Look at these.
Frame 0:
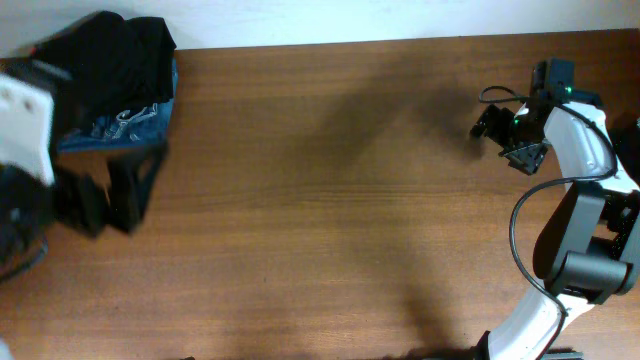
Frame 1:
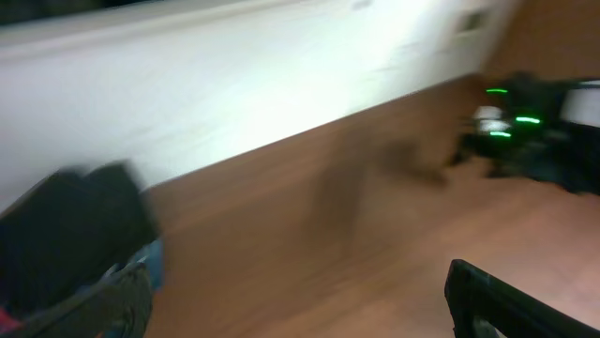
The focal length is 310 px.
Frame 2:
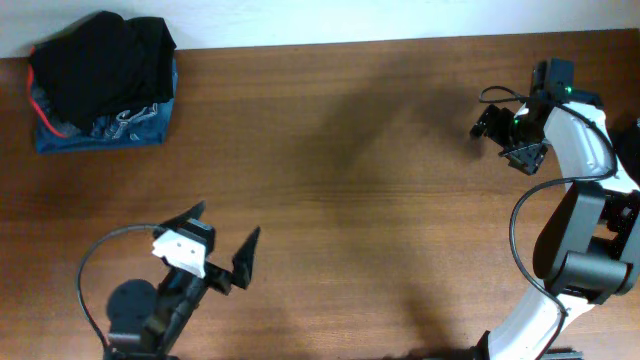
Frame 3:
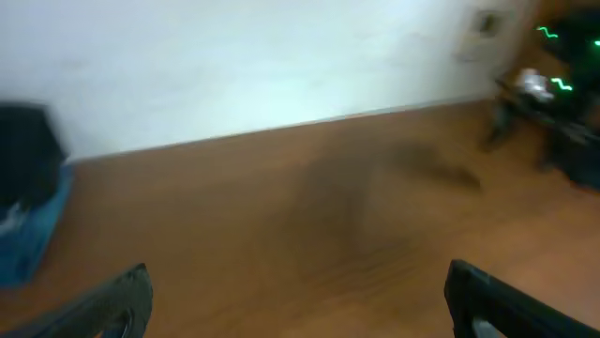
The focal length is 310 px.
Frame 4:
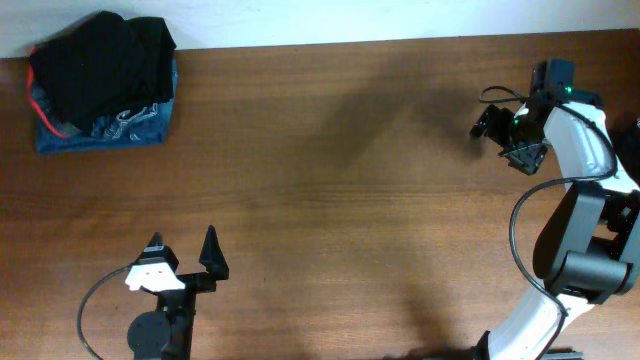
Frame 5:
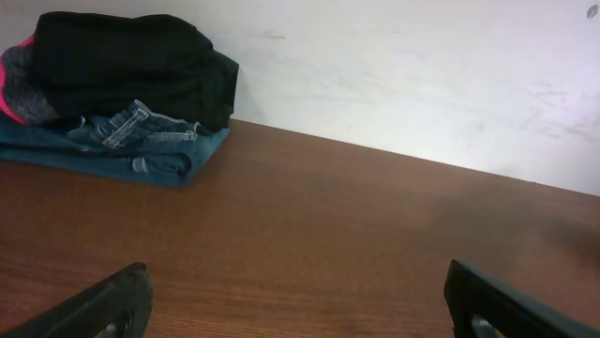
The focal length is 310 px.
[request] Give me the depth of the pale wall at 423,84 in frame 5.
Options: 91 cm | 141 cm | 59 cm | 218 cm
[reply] 59 cm
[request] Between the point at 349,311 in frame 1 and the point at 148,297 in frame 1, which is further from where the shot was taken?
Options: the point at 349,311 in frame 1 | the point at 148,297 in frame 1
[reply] the point at 349,311 in frame 1
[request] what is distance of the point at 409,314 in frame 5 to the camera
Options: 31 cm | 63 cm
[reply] 31 cm
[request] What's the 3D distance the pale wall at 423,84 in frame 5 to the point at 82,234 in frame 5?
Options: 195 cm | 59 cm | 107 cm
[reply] 59 cm
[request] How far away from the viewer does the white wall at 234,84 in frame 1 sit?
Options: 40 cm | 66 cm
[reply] 66 cm
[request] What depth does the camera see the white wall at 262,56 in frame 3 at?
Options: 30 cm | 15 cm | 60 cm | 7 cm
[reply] 60 cm
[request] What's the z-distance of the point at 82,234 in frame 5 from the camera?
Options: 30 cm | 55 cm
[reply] 30 cm
